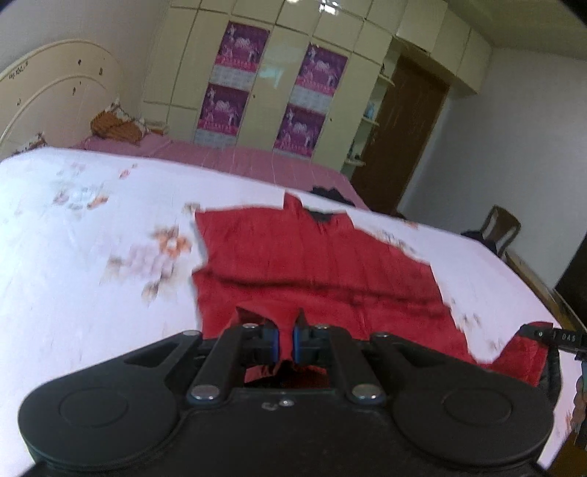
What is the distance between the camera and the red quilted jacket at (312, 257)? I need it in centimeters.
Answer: 42.1 centimeters.
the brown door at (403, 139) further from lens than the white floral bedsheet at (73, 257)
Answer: Yes
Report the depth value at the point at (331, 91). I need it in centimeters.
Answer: It's 216.6 centimeters away.
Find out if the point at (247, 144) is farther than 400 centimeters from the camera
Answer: No
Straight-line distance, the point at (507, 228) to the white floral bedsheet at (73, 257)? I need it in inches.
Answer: ~106.9 inches
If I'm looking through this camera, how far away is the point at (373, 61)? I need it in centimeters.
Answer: About 201.3 centimeters.
